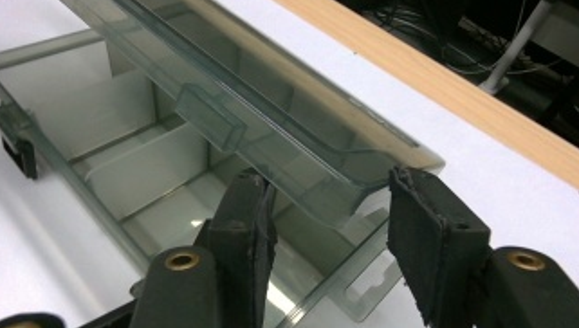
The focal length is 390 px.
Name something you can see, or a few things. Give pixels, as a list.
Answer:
- lid (215,58)

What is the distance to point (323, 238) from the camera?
18.9 cm

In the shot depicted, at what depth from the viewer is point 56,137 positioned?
197mm

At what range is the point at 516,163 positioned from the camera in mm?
277

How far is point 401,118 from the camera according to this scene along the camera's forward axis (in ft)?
0.959

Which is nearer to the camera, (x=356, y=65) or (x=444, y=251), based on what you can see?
(x=444, y=251)

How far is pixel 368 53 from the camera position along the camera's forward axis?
389mm

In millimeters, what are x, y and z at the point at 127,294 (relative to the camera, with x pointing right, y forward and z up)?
(-72, 174, -58)

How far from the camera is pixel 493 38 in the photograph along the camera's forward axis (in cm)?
174.8

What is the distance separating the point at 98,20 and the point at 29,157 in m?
0.100

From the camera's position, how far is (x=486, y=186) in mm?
258

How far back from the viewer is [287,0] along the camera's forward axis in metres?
0.429

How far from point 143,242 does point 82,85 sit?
0.383ft

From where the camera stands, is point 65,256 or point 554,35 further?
point 554,35

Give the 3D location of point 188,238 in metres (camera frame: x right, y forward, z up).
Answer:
(-0.050, 0.195, -0.037)

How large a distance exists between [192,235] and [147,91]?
0.281ft

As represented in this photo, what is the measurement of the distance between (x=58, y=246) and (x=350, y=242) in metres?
0.136

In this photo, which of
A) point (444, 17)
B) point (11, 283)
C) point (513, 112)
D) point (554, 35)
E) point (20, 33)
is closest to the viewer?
point (11, 283)
